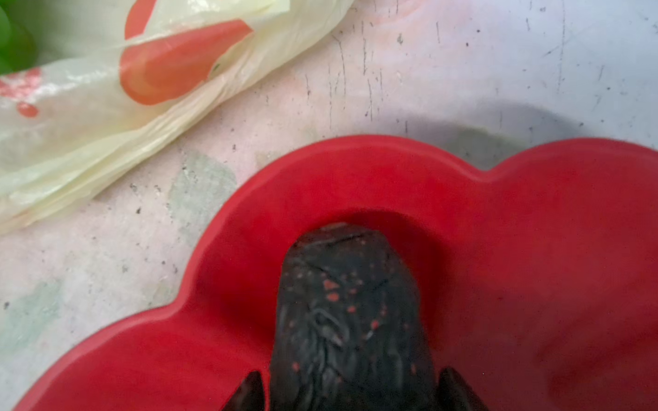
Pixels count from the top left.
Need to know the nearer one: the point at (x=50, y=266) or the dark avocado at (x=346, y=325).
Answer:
The dark avocado at (x=346, y=325).
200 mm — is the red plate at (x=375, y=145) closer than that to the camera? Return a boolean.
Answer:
True
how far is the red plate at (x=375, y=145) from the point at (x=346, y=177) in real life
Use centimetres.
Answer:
About 1.2 cm.
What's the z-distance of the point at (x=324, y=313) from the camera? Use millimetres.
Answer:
About 73 mm.
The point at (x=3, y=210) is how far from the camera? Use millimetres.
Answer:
About 103 mm.
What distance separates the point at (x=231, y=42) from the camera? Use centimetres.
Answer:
About 10.3 cm.
